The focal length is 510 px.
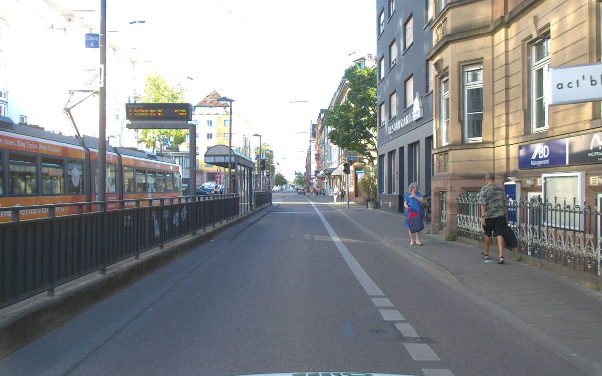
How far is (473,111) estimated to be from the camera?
1436cm

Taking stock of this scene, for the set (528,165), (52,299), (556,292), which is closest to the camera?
(52,299)

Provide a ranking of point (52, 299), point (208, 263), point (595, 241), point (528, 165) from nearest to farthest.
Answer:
1. point (52, 299)
2. point (595, 241)
3. point (208, 263)
4. point (528, 165)

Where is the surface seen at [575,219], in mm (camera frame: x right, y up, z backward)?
(5322, -643, -10003)

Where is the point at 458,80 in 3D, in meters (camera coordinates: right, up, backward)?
(4.34, 2.84, -14.42)

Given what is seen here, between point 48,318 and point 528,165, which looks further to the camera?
point 528,165

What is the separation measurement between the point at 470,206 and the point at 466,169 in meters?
1.01

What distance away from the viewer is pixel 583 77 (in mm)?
7136

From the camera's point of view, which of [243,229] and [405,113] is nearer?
[243,229]

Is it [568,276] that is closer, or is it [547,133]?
[568,276]

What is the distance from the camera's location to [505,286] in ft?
26.6

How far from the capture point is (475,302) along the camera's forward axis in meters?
7.15

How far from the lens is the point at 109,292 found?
640cm

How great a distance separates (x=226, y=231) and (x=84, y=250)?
397 inches

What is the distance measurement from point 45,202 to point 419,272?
1196 centimetres

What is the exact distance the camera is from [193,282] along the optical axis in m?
8.41

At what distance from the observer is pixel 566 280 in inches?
316

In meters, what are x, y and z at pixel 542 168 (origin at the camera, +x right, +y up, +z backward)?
(5.33, 0.35, -11.41)

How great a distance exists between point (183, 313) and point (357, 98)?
37.9 m

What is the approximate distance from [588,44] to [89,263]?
9415mm

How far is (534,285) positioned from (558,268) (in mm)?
1379

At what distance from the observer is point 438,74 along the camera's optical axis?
1603cm

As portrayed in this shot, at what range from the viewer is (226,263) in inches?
412
